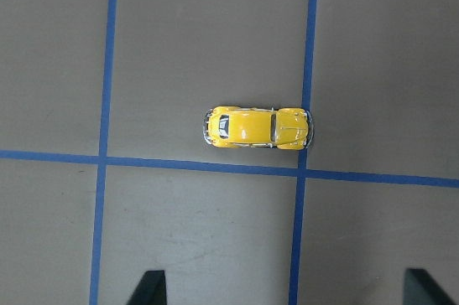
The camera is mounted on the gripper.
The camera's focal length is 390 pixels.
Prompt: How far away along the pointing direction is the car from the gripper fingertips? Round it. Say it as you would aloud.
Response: twenty-seven centimetres

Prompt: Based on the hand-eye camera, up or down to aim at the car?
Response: up

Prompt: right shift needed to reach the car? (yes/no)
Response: no

